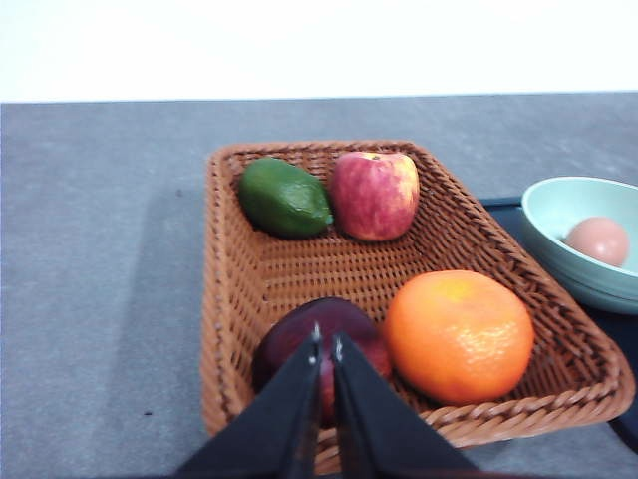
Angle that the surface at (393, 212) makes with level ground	78°
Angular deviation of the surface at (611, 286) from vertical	13°
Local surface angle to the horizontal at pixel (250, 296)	66°
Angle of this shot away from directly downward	55°
